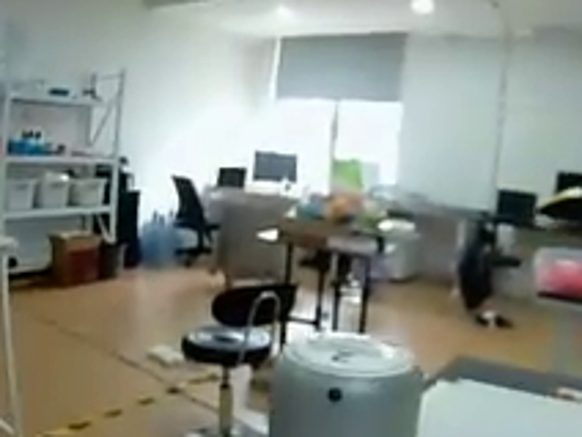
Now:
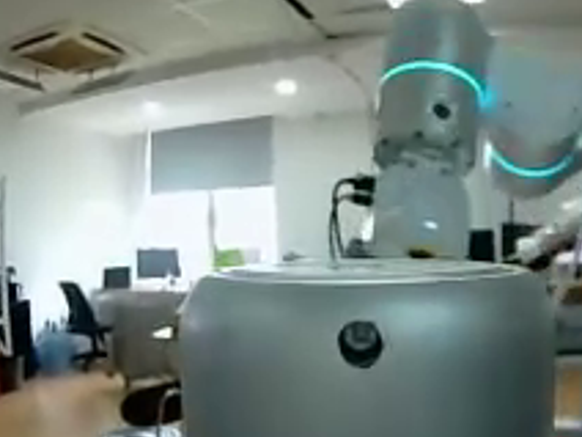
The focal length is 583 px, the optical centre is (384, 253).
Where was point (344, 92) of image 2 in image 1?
[483, 17]
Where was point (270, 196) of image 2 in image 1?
[397, 112]
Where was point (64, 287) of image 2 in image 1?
[177, 181]
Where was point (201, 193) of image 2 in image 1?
[327, 102]
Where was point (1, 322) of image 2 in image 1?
[107, 210]
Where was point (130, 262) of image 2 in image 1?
[247, 163]
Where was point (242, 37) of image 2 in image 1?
out of view
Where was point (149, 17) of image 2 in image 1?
out of view
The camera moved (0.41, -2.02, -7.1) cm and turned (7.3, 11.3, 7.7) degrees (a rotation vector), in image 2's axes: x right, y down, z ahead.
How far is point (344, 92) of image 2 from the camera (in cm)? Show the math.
Match in image 1: (483, 17)
Lens distortion: too large to triangulate
Depth ~ 496.7 cm
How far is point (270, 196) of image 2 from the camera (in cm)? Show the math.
Match in image 1: (397, 112)
Lens distortion: small
Without the rotation = (397, 112) rotated by (-7.3, -11.3, -7.7) degrees = (268, 194)
Shift in x = 268 - 270 = -2 px, too small to triangulate
Depth ~ 517.3 cm
